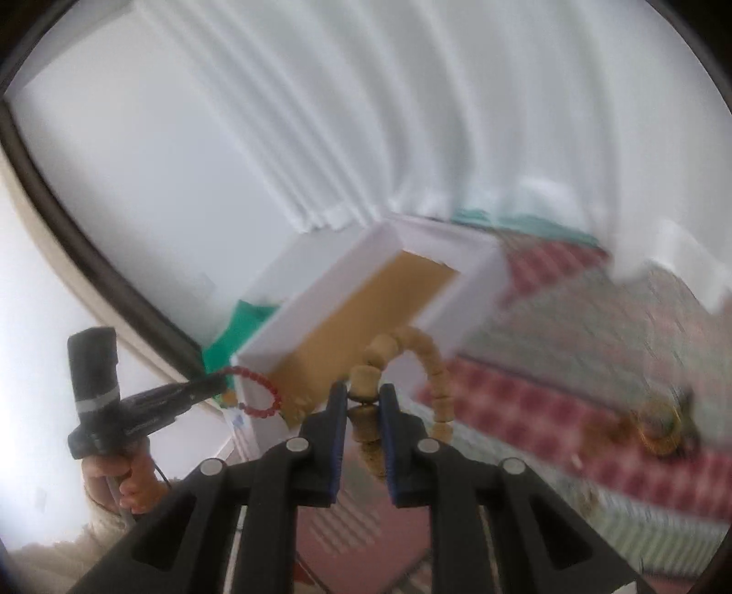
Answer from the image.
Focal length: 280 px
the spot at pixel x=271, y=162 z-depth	86.8 centimetres.
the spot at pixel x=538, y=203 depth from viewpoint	44.7 centimetres.
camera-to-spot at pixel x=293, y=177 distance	88.4 centimetres.
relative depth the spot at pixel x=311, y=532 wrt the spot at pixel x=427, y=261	-26.7 centimetres.
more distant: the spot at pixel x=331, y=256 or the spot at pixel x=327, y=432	The spot at pixel x=331, y=256.
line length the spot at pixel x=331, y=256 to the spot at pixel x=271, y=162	42.8 centimetres.
